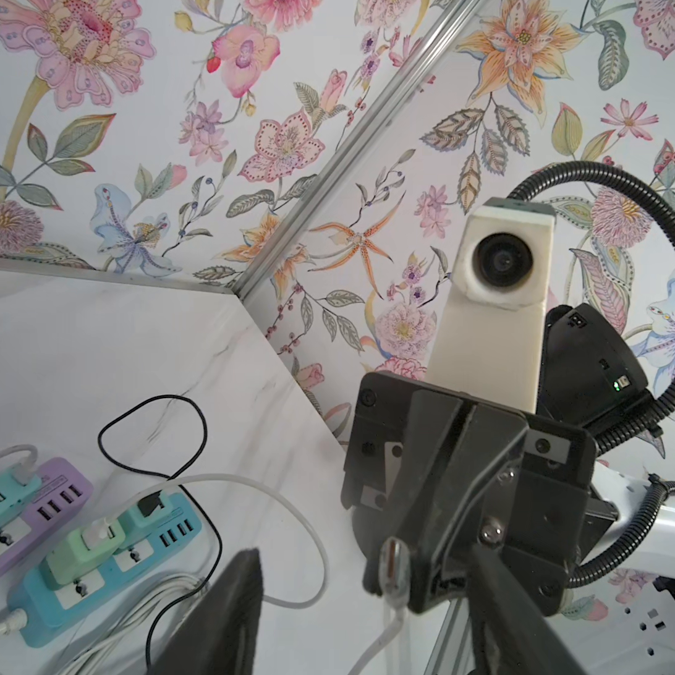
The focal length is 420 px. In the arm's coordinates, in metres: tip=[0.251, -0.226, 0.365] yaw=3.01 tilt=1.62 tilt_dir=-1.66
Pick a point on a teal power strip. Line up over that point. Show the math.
Teal power strip: pixel (53, 609)
Spot straight below the gripper: (367, 574)
Offset right in the image ≈ -0.030 m
Offset up in the image ≈ 0.147 m, ignoring height (the point only appears below the landing spot because of the viewpoint)
Image right, in the arm's axes = (cos(yaw), sin(yaw)) = (cos(3.01), sin(3.01)) = (-0.991, 0.131)
Image up, in the arm's axes = (-sin(yaw), cos(yaw)) = (-0.131, -0.991)
Move = offset right · image right + offset up · image up = -0.030 · (-0.991, 0.131) + 0.147 · (-0.131, -0.991) = (0.010, -0.150) m
New position = tip + move = (0.251, -0.226) + (0.010, -0.150) = (0.261, -0.376) m
Length of the move = √(0.010² + (-0.150)²) = 0.150 m
Lined up to begin with (within 0.02 m)? 0.150 ≥ 0.02, so no
